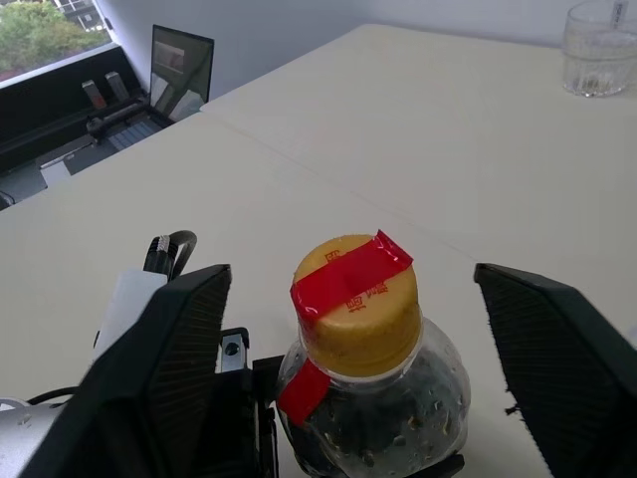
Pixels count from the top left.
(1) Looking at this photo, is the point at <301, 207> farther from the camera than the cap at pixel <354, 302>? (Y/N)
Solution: Y
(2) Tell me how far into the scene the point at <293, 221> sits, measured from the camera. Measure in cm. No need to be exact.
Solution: around 38 cm
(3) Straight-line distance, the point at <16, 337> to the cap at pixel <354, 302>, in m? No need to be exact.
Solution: around 0.38 m
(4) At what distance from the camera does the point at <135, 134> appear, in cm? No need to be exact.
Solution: around 93 cm
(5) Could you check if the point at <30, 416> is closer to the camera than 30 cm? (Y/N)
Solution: Y
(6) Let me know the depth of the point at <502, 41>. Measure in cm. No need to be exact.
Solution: around 58 cm
